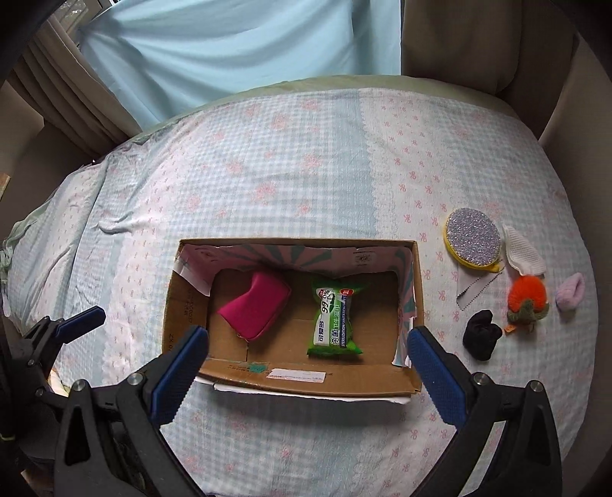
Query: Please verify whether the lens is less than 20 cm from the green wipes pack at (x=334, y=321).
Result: no
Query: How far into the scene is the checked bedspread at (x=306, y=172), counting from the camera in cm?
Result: 40.8 cm
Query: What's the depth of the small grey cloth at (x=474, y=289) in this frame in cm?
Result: 28.6 cm
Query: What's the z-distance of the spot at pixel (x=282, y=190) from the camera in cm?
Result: 41.0 cm
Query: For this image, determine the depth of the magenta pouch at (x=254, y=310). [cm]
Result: 30.1 cm
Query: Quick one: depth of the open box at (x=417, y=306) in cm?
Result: 22.0 cm
